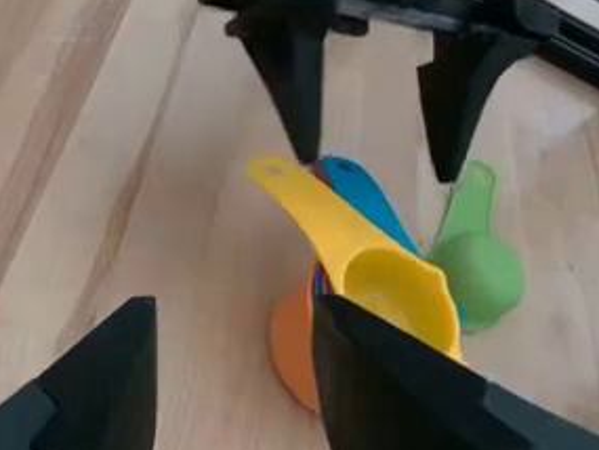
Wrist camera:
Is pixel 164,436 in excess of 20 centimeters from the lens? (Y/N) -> Y
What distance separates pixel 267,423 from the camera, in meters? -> 0.334 meters
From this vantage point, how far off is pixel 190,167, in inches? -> 15.6 inches
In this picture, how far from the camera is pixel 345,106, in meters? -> 0.502 meters
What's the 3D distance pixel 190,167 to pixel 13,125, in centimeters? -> 10.4 centimeters
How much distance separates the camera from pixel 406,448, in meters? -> 0.077 meters
